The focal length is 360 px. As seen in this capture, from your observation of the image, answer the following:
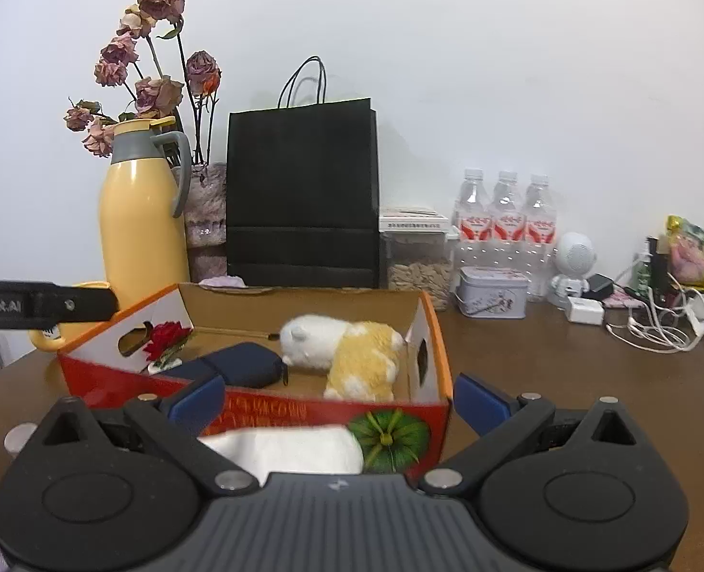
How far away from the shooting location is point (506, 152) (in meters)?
0.569

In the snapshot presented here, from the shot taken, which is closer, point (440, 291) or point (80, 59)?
point (440, 291)

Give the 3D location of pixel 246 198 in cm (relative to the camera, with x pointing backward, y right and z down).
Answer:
(-56.3, -17.3, -14.5)

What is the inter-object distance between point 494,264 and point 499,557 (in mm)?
589

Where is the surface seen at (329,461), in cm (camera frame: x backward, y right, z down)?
(-18.4, -1.2, 9.9)

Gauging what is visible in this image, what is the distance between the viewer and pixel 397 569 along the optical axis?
0.117 feet

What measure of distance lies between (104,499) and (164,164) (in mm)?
528

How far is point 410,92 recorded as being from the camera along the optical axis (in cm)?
56.8

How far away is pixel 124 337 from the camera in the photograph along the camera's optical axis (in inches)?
13.30

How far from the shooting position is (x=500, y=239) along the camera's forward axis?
56.3cm

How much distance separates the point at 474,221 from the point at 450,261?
98mm

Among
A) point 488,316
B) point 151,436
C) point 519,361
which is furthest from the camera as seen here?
point 488,316

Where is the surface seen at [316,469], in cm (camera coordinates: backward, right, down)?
(-17.9, -1.9, 10.1)

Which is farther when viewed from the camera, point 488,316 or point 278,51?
point 278,51

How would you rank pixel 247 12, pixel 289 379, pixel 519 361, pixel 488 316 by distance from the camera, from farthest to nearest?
pixel 247 12 → pixel 488 316 → pixel 519 361 → pixel 289 379

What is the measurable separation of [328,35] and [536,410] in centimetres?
69.9

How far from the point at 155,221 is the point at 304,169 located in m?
0.238

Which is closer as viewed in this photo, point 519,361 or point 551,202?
point 519,361

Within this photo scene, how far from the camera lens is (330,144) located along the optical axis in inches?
20.15

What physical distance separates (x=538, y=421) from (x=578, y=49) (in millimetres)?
748

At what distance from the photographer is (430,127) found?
582 mm

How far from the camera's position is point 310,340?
333 mm

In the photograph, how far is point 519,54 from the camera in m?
0.508
